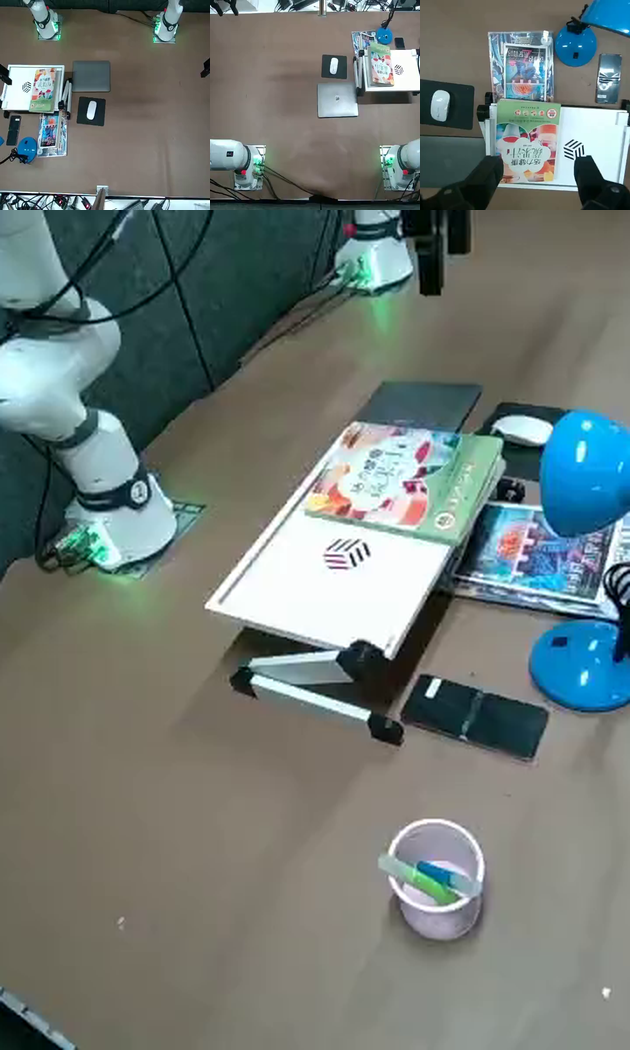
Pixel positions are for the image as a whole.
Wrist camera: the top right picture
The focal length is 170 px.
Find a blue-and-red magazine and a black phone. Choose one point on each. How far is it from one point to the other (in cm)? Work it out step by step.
Blue-and-red magazine: at (523, 66), depth ≈ 55.0 cm
Black phone: at (610, 78), depth ≈ 57.7 cm
Difference across the image ≈ 29.5 cm
Depth difference = 57.7 - 55.0 = 2.7 cm
Total distance = sqrt(difference across the image^2 + depth difference^2) = sqrt(29.5^2 + 2.7^2) = 29.6 cm
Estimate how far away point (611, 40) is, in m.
0.561
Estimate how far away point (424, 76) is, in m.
0.586
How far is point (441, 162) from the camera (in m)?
0.630
